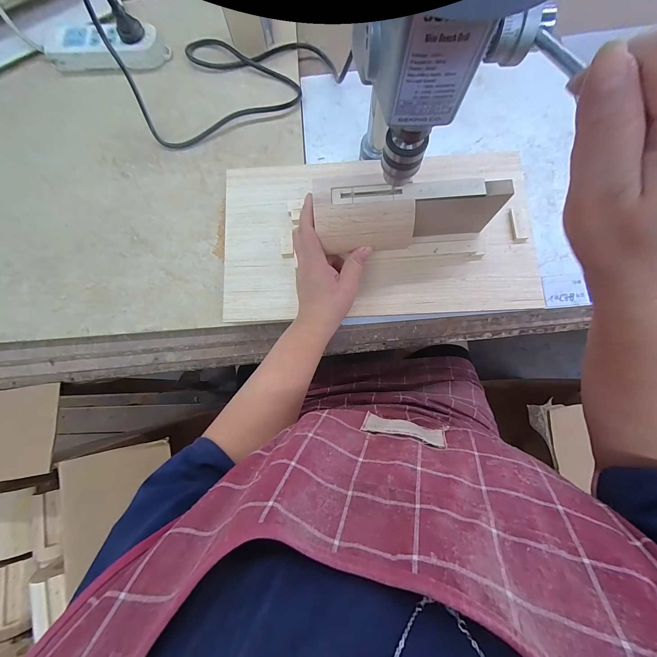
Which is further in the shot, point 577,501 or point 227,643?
point 577,501

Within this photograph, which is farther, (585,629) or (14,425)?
(14,425)

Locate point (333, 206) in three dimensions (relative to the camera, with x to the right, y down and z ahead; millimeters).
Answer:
(5, -119, 284)

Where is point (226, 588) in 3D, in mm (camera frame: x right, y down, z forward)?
(-49, 124, 138)

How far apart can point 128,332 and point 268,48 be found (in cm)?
47.9

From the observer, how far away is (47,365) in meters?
0.409

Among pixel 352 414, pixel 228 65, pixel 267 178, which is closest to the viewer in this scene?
pixel 352 414

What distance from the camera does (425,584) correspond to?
12.4 cm

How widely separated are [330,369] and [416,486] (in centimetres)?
31.0

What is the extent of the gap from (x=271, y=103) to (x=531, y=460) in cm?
53.9

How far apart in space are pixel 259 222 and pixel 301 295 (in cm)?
13.2

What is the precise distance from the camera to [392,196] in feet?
0.928

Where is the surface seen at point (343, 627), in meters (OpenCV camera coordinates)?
(0.006, 0.124, 0.120)

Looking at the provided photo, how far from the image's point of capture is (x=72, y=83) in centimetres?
44.4

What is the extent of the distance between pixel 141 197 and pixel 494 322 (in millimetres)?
525

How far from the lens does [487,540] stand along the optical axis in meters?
0.144

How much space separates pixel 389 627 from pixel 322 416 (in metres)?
0.131

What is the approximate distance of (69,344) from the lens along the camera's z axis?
15.56 inches

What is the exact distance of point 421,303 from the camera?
1.143 ft

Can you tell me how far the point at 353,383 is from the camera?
0.455m

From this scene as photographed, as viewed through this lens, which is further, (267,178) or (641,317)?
(267,178)

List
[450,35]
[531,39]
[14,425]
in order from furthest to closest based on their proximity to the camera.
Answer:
[14,425] → [531,39] → [450,35]

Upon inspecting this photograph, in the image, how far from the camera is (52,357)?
0.395 metres
